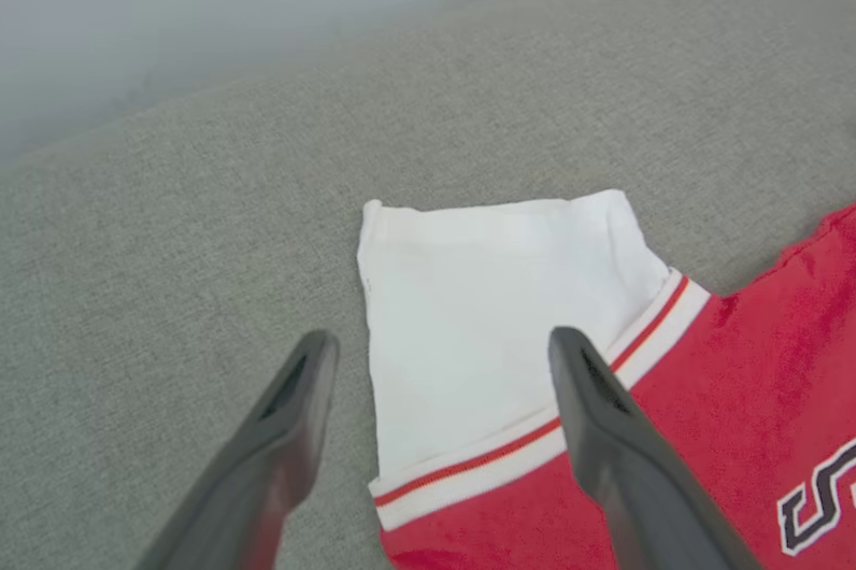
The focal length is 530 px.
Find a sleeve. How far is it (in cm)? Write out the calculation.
Location: (498, 301)
Edge pixels: (368, 344), (638, 317)
Size in pixels = sqrt((638 - 368)**2 + (344 - 317)**2) = 271 px
Actual size ~ 11.0 cm
Depth = focal length * actual size / size in pixels = 530 * 11.0 / 271 = 21.5 cm
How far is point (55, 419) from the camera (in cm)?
18.3
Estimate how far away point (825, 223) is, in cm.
24.6
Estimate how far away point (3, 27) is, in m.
0.323
